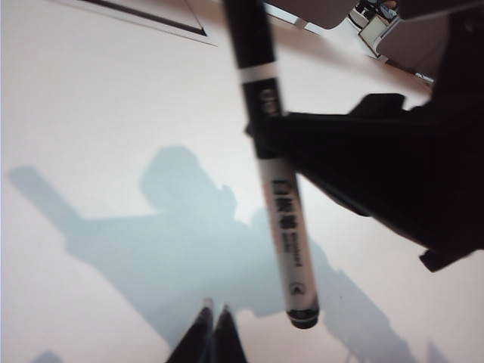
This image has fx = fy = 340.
Does the extended centerline of the gripper come within 0.04 meters of the marker at column 278, row 198? Answer yes or no.
yes
What's the camera depth reading for the marker at column 278, row 198, in m?
0.134 meters
